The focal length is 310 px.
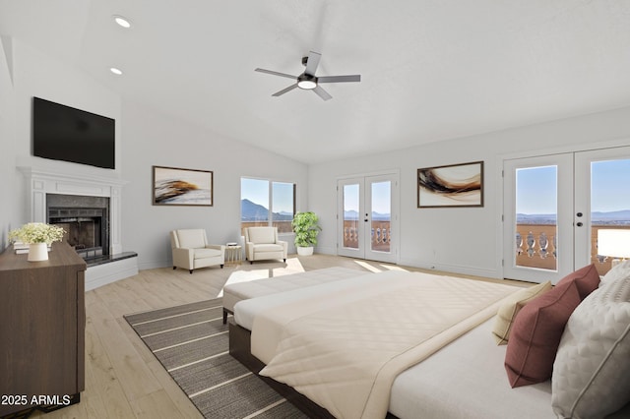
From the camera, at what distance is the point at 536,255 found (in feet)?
15.4

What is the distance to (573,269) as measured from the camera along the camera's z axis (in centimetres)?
429

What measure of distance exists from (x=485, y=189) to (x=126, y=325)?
528cm

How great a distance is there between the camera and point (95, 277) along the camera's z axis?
439cm

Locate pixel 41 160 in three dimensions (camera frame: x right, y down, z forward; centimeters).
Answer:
(-375, -67, 427)

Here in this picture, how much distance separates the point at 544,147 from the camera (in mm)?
4508

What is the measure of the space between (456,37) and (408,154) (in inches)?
127

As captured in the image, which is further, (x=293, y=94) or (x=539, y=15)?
(x=293, y=94)

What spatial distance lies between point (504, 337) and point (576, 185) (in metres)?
4.07

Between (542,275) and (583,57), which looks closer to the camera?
(583,57)

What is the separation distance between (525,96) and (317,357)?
164 inches

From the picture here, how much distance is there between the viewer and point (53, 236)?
212 centimetres

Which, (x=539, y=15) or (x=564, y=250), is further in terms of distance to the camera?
(x=564, y=250)

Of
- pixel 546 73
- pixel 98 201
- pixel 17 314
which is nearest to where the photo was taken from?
pixel 17 314

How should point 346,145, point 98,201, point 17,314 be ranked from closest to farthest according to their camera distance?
point 17,314 → point 98,201 → point 346,145

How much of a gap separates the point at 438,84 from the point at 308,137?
9.60 ft

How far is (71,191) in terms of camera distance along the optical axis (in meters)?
4.57

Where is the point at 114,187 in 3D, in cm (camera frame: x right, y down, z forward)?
(-338, -37, 523)

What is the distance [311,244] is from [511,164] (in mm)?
4783

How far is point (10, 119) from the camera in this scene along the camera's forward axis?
3.55 m

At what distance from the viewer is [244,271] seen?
18.2 ft

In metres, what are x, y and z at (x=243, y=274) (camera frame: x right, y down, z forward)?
(-1.21, 1.11, 5.28)

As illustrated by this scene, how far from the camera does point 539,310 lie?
1081 millimetres
